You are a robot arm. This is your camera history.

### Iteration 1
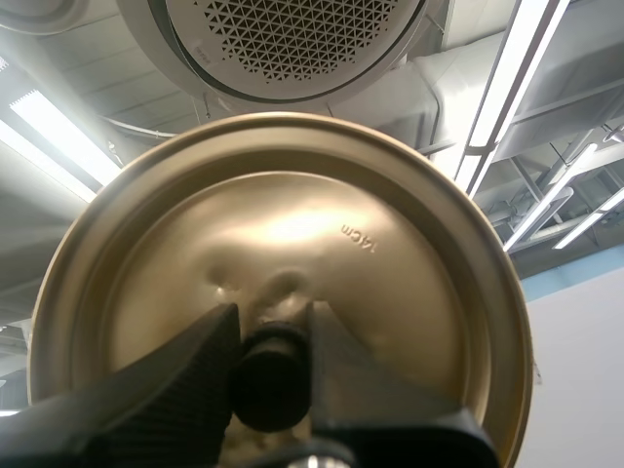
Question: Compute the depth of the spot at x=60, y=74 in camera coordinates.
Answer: 5.9 ft

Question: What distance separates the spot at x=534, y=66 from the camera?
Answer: 5.2 ft

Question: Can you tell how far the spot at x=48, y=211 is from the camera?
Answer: 8.1 ft

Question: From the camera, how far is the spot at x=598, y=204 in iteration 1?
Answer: 14.7 ft


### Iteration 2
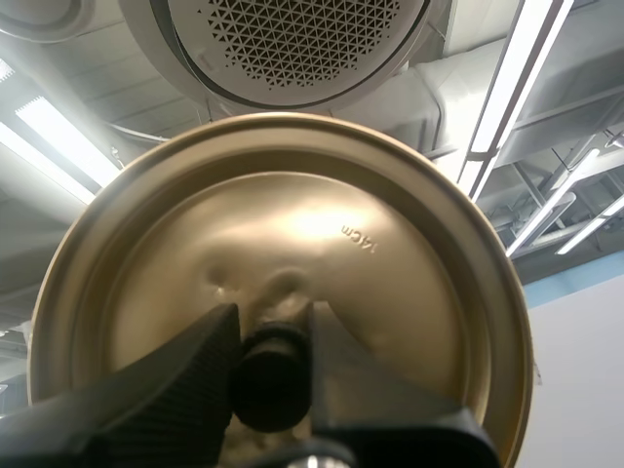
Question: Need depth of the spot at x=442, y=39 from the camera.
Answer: 6.7 ft


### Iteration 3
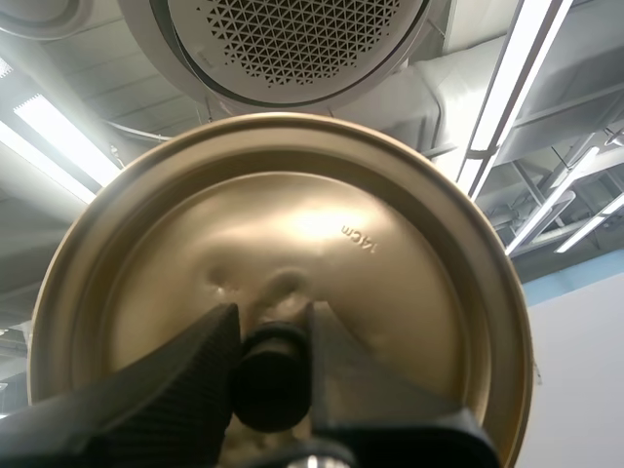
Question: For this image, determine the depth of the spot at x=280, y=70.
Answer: 3.6 ft

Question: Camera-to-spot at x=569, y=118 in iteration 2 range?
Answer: 7.9 ft

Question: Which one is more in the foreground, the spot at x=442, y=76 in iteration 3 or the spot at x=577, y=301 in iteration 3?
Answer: the spot at x=577, y=301 in iteration 3

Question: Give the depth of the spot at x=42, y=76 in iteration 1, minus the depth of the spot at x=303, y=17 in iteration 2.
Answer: 2.0 ft

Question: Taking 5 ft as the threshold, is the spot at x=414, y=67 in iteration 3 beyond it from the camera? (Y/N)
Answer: Y

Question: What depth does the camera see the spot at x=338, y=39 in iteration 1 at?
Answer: 3.5 ft

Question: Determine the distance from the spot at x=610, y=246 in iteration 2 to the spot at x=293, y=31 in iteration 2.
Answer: 18.0 ft

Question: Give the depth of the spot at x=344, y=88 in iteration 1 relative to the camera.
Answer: 4.0 ft

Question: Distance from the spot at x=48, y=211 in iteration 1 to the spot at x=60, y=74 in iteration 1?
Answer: 3.5 ft

